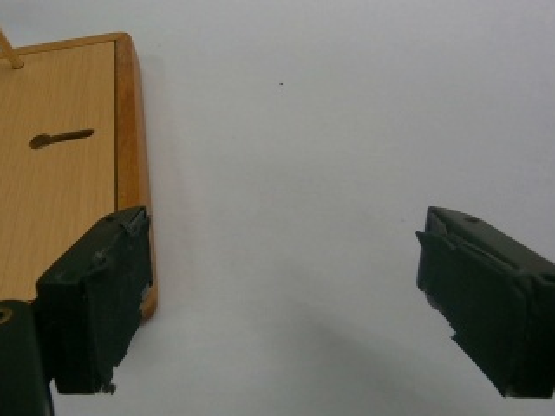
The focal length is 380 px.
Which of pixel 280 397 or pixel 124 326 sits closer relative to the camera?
pixel 124 326

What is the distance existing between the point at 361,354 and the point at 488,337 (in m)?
0.06

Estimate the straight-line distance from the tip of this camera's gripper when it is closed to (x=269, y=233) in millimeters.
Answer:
46

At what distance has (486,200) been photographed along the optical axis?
0.17 meters

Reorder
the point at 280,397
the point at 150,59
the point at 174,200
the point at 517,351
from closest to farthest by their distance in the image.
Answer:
the point at 517,351
the point at 280,397
the point at 174,200
the point at 150,59

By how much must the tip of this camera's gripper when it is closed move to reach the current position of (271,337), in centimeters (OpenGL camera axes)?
(-0.4, -3.9, -2.0)

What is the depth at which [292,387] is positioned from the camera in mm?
123

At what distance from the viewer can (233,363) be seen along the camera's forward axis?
0.415 feet

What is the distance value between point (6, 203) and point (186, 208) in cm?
7.0

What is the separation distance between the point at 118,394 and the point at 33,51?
190mm

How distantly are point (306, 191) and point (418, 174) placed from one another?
0.176 ft

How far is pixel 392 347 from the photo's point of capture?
5.18 inches

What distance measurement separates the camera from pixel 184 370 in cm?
12.5

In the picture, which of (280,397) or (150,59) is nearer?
(280,397)

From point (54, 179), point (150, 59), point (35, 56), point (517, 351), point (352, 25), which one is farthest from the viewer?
point (352, 25)

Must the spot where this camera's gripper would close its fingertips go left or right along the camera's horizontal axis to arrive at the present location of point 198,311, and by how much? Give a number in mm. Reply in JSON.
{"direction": "left", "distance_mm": 30}

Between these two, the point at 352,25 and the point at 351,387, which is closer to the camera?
the point at 351,387

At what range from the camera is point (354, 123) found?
0.651 ft

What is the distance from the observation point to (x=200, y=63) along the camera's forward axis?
0.23 m

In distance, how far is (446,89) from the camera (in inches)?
8.54

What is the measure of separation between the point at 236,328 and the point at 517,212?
0.421ft

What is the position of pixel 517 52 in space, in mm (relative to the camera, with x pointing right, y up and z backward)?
(147, 95, -240)

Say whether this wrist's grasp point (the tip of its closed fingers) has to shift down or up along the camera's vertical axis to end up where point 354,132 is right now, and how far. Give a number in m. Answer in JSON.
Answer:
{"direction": "up", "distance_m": 0.045}

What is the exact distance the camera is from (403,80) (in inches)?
8.69

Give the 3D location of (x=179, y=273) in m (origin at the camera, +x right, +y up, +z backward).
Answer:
(-0.039, -0.026, -0.146)

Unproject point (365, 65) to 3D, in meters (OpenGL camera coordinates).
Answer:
(0.052, 0.086, -0.230)

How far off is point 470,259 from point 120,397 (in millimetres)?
111
